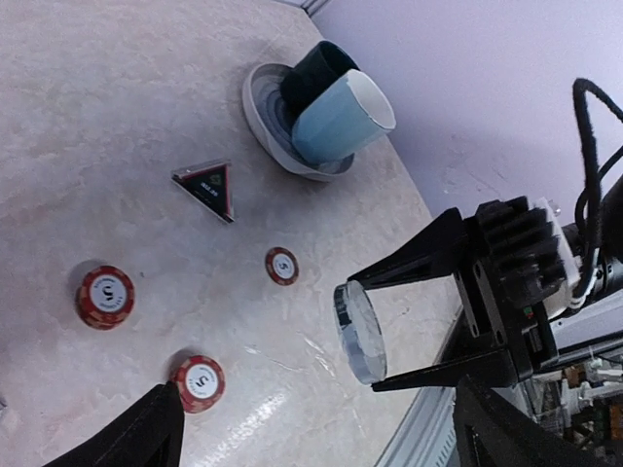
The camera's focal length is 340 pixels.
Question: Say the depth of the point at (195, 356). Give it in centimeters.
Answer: 23.5 cm.

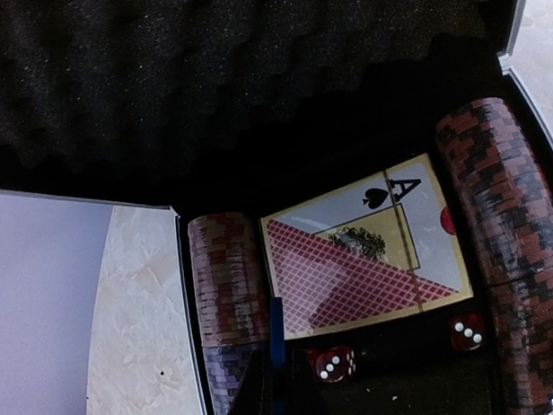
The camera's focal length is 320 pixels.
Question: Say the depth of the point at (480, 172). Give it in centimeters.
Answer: 10.0 cm.

